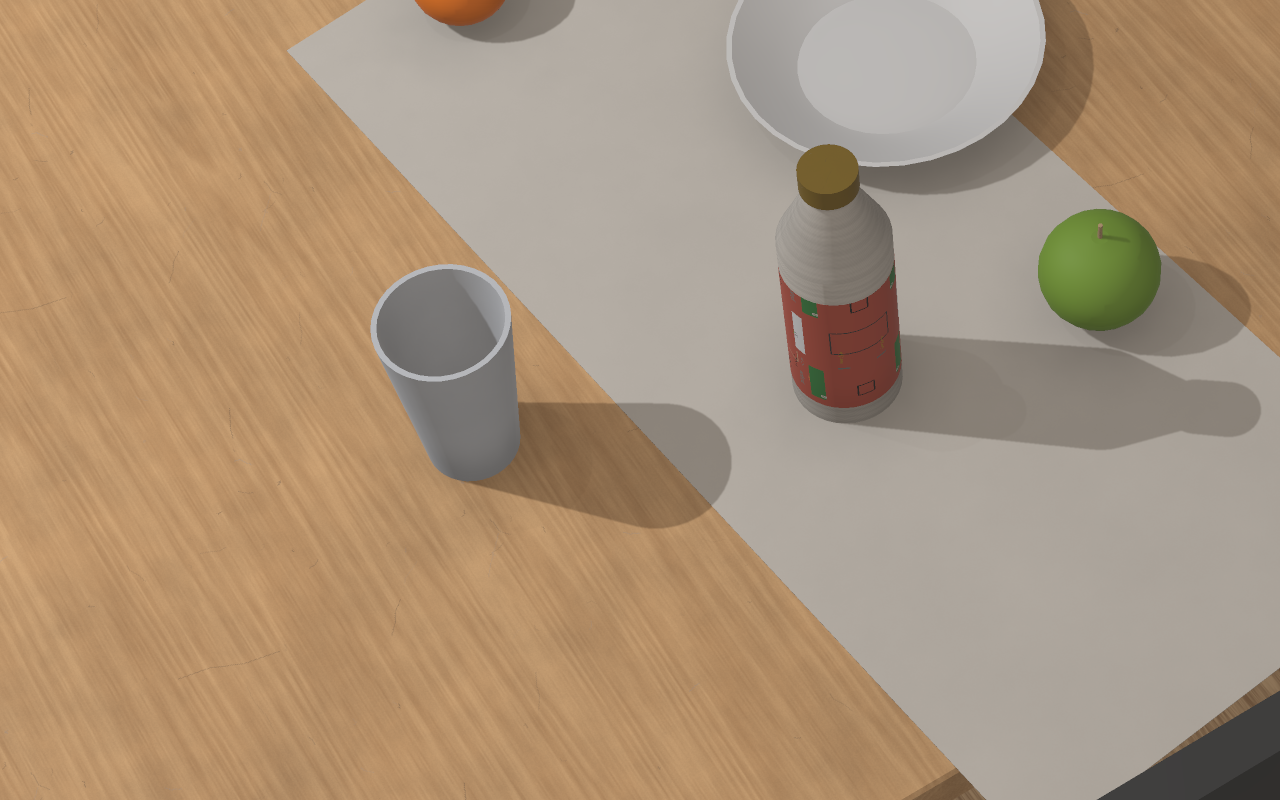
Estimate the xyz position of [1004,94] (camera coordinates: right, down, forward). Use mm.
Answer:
(199, -167, 1789)

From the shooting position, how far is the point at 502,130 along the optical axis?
1.835 m

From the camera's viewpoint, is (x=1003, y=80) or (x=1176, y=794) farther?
(x=1003, y=80)

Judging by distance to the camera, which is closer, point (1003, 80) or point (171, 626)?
point (171, 626)

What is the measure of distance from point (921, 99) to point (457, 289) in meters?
0.310

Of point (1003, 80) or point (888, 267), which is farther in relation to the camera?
point (1003, 80)

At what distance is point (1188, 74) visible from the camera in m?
1.806

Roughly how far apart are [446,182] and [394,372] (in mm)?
226

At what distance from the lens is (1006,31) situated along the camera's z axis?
1.819 metres

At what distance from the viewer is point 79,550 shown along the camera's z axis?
1713mm

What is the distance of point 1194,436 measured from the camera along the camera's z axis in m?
1.678

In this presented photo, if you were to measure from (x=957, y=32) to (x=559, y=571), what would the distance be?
1.311ft

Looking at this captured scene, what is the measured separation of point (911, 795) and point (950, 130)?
0.396 metres

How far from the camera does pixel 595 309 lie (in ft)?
5.779

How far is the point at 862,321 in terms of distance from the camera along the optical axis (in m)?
1.630

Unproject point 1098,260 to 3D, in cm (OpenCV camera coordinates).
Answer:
(23.5, -7.1, 167.5)

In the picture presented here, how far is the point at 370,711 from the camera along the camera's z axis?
1642 mm

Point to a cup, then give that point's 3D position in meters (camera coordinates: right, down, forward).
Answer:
[450, 340], at (-0.098, -0.031, 1.692)
